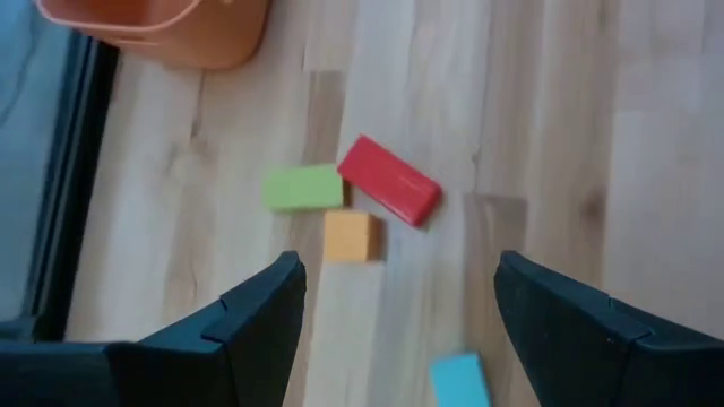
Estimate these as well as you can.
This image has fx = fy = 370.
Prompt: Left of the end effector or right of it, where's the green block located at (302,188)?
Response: The green block located at (302,188) lies to the gripper's left.

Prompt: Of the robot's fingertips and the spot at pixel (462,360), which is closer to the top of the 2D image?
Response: The robot's fingertips are nearer the top of the 2D image than the spot at pixel (462,360).

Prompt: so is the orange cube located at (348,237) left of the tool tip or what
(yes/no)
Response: Yes

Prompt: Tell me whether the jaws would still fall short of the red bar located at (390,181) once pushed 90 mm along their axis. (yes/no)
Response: Yes

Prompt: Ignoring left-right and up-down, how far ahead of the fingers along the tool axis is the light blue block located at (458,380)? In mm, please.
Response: Ignoring sideways offset, the light blue block located at (458,380) is ahead of the fingertips along the approach axis by 71 mm.

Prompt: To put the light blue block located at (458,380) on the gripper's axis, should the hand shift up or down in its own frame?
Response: In the tool frame, pointing straight at the light blue block located at (458,380) requires the gripper to move down.

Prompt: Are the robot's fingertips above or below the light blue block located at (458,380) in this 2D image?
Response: The robot's fingertips appear above the light blue block located at (458,380) in the 2D image.

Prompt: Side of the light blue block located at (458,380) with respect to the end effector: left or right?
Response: The light blue block located at (458,380) lies to the gripper's right.

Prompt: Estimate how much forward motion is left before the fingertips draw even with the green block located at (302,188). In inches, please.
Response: The axial distance from the jaws to the green block located at (302,188) is 5.8 in.

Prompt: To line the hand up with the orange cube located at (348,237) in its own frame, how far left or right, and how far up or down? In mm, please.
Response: To center the orange cube located at (348,237) on the tool axis, the gripper moves 21 mm left and 45 mm down.

